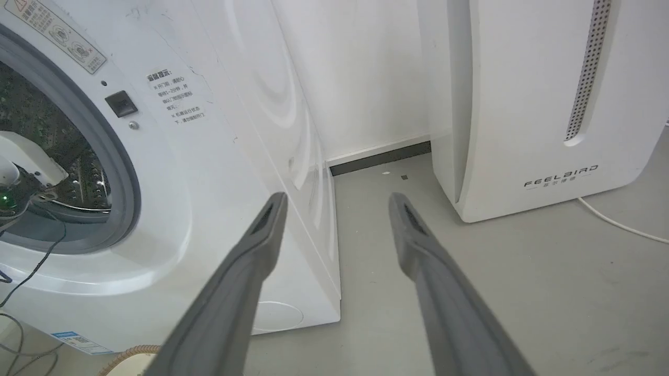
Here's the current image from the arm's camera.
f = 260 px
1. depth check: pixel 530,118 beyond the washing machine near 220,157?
yes
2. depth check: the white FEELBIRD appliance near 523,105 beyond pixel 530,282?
no
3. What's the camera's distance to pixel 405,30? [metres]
about 0.633 metres
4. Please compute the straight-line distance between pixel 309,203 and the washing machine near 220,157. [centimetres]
about 22.0 centimetres
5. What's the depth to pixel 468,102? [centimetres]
about 43.1 centimetres
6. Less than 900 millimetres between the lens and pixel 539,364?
yes
